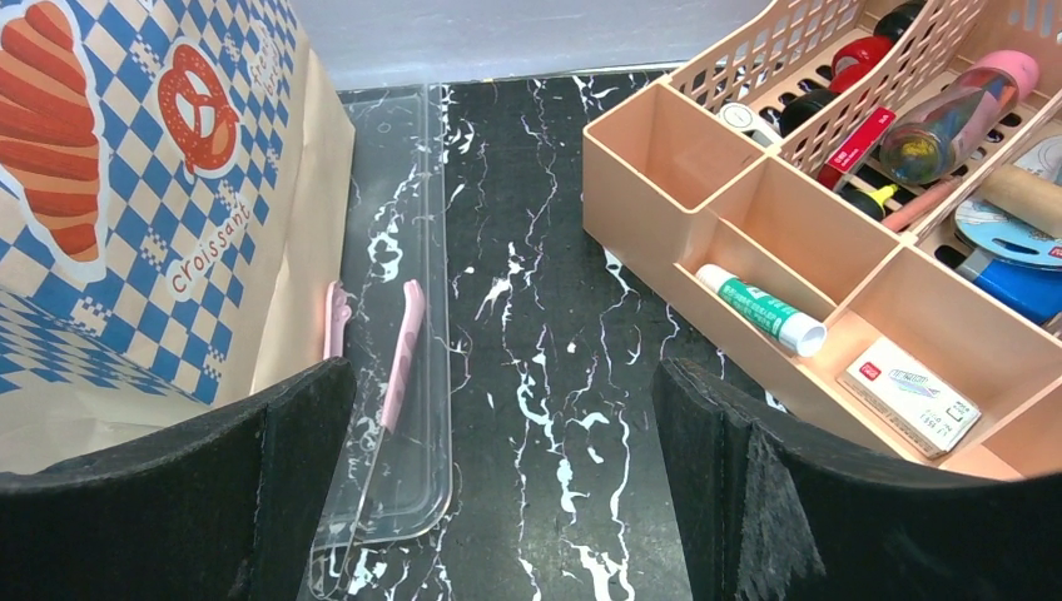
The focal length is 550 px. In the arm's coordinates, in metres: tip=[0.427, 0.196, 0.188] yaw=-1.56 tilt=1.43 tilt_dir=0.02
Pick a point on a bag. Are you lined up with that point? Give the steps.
Bag: at (178, 130)
Going straight down, the gripper lands at: (543, 501)
Gap right in the image ≈ -0.125 m
Gap up in the image ≈ 0.102 m
Image right, in the arm's axes = (cos(yaw), sin(yaw)) = (cos(-1.56), sin(-1.56)) = (0.011, -1.000)
Image up, in the arm's axes = (-sin(yaw), cos(yaw)) = (1.000, 0.011)
Move = gap right · image right + gap up · image up = -0.125 · (0.011, -1.000) + 0.102 · (1.000, 0.011) = (0.101, 0.126) m
New position = tip + move = (0.427, 0.196) + (0.101, 0.126) = (0.528, 0.322) m
Distance to move = √(0.101² + 0.126²) = 0.161 m
Lined up (within 0.02 m)? 0.161 ≥ 0.02, so no
